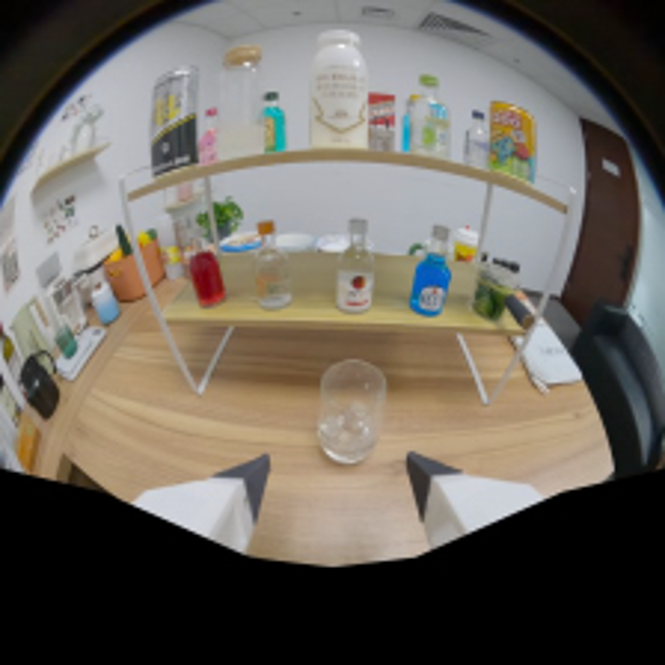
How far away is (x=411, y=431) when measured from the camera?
0.338 meters

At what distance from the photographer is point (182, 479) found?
0.266m

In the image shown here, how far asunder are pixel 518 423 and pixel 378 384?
28.9 cm

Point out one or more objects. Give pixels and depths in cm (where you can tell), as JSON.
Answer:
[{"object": "bench", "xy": [179, 431], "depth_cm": 32.6}, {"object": "clear bottle", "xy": [354, 274]}, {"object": "shelf", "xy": [319, 310], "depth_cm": 28.7}, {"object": "black can", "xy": [173, 123]}, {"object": "yellow packet", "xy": [512, 141]}, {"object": "large white jar", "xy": [339, 90]}]

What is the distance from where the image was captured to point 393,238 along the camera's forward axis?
1997 mm

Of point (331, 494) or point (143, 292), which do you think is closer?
point (331, 494)

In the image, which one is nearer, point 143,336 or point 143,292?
point 143,336

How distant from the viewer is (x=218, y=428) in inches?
13.31

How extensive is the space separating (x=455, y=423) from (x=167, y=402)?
46.6cm

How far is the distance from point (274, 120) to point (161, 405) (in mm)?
466

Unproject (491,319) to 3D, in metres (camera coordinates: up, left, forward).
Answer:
(0.018, -0.191, 0.271)

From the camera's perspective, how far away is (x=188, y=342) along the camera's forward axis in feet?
1.588

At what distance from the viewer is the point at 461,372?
0.421m

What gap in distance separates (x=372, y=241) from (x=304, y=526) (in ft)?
6.807

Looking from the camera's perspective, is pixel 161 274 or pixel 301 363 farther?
pixel 161 274

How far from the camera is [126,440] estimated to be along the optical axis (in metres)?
0.294

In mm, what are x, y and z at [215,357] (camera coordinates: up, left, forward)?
(-43, 217, 444)

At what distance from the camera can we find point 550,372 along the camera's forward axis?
379mm
